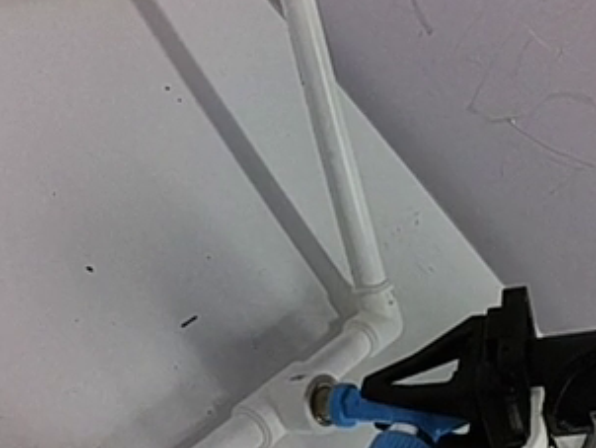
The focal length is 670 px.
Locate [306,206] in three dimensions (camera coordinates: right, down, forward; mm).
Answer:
(8, -15, 577)

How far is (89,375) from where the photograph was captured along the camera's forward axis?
39.1 cm

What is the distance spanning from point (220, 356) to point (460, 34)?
0.40m

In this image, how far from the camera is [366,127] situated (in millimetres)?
693

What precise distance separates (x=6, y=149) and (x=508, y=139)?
0.47 meters

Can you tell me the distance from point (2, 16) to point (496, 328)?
44.2 cm

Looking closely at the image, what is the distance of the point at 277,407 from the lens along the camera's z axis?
1.359ft

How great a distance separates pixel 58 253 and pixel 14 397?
0.10m

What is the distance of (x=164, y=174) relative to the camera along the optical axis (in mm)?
510

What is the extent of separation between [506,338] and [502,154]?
14.64 inches

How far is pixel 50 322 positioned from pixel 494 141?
18.31 inches

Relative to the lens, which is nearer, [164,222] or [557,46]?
[164,222]

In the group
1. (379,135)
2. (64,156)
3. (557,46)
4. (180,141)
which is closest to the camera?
(64,156)

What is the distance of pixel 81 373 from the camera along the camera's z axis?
1.275ft

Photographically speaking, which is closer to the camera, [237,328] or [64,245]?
[64,245]

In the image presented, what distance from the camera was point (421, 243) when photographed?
0.64 m

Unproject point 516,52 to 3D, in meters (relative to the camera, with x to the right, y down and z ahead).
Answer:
(0.209, -0.170, 0.618)

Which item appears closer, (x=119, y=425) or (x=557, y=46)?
(x=119, y=425)

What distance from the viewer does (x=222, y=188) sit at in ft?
1.75

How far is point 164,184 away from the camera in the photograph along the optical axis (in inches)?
19.89

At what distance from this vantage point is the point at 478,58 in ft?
2.11

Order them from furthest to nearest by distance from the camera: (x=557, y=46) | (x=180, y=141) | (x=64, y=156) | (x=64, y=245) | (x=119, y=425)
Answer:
(x=557, y=46), (x=180, y=141), (x=64, y=156), (x=64, y=245), (x=119, y=425)

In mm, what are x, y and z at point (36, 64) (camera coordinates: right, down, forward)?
(-208, -124, 494)
